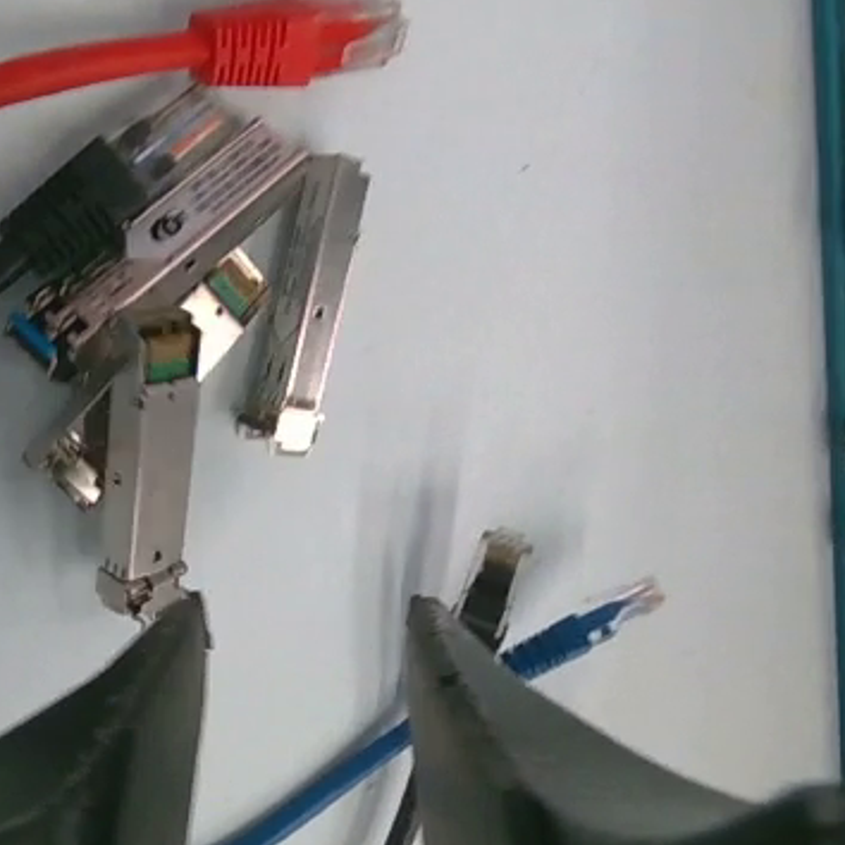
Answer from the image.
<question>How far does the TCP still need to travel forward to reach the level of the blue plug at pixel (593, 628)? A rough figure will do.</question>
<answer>4 centimetres more.</answer>
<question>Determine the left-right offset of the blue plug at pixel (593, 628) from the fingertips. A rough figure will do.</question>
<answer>Probably 7 centimetres right.</answer>
